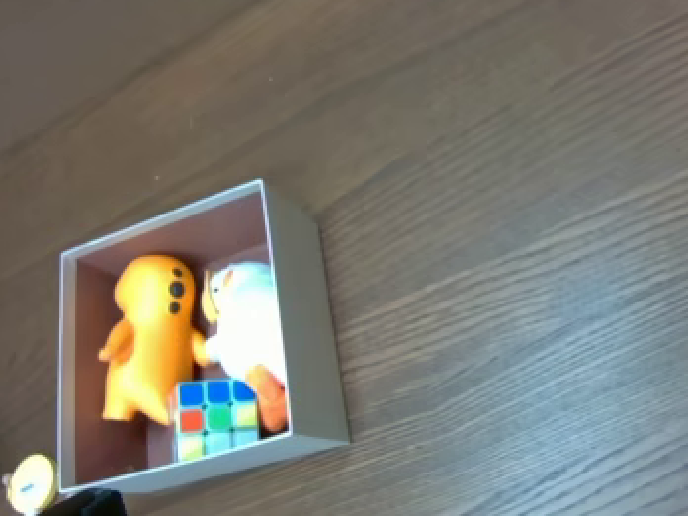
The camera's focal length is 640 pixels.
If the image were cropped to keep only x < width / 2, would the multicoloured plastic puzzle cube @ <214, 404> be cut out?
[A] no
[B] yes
[A] no
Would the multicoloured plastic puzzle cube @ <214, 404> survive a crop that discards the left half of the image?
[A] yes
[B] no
[B] no
